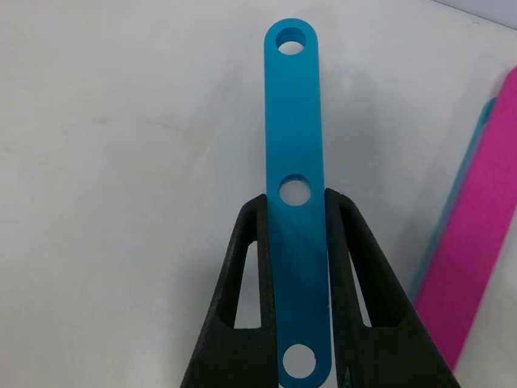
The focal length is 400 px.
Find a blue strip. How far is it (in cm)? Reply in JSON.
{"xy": [293, 121], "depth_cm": 13.0}
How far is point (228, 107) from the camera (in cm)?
16.0
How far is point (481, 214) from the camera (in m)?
0.14
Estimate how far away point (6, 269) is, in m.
0.15
